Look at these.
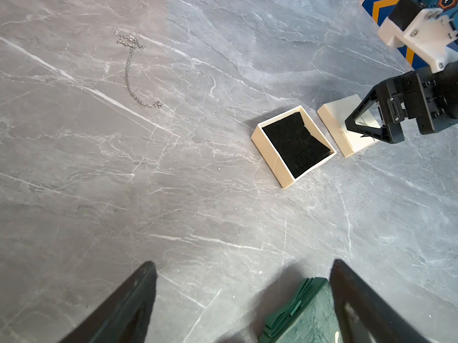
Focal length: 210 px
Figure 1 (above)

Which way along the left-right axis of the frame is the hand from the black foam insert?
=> left
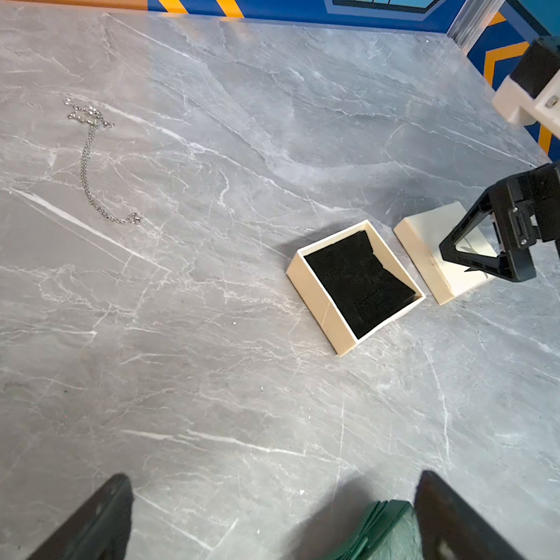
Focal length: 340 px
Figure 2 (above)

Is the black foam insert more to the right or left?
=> right
